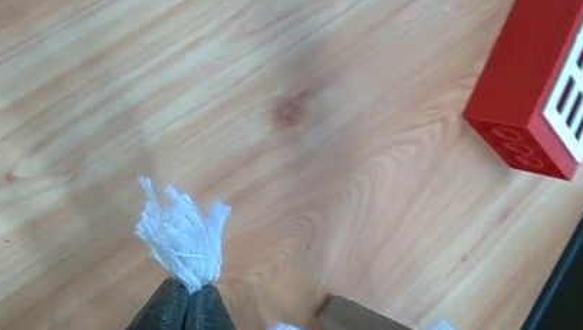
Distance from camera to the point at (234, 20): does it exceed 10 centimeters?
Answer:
yes
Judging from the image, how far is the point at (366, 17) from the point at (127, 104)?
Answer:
about 10.4 centimeters
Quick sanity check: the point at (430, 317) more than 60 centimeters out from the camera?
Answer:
no
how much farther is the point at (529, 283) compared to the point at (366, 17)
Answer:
about 15.9 centimeters
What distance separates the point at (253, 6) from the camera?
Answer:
about 20.0 centimeters
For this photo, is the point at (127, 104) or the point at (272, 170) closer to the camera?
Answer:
the point at (127, 104)
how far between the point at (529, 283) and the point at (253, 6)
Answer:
about 28.2 centimeters
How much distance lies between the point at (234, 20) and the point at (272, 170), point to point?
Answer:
about 5.4 centimeters
